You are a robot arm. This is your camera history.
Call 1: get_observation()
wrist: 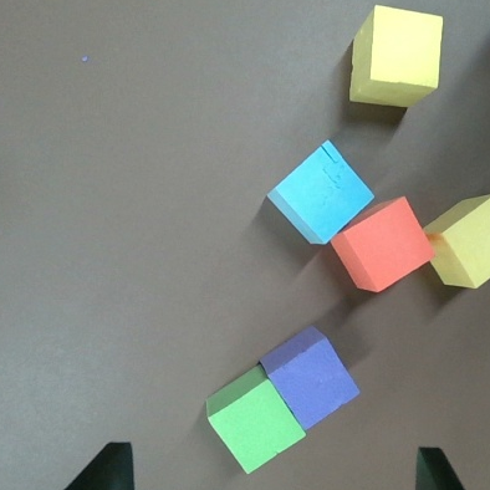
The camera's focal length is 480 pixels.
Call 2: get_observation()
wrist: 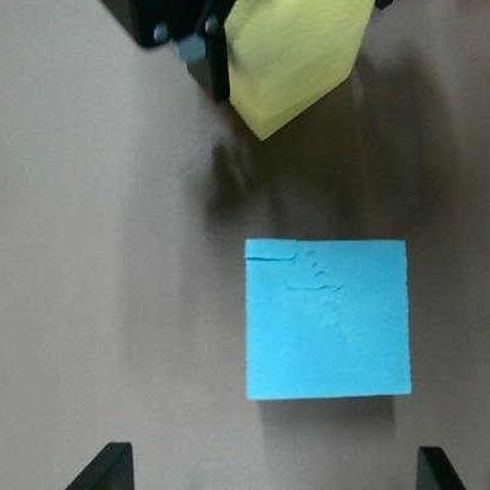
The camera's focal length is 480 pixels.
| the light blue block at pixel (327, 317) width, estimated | 0.061 m |
